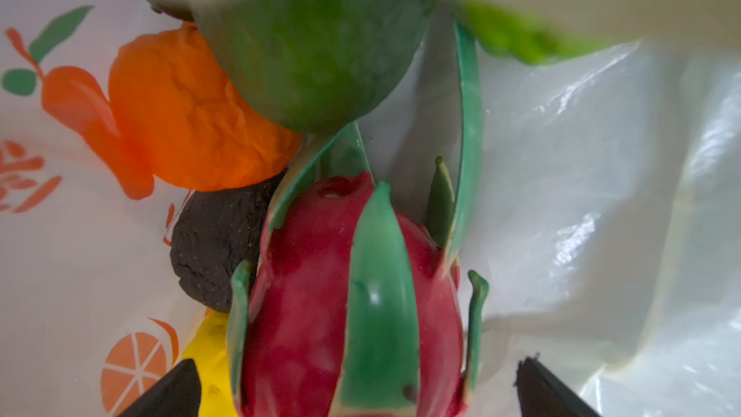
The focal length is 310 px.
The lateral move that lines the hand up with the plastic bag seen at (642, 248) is eleven centimetres right.
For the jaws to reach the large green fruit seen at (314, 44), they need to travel one centimetre left, eight centimetres up and one centimetre forward.
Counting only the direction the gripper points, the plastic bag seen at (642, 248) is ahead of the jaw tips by four centimetres.
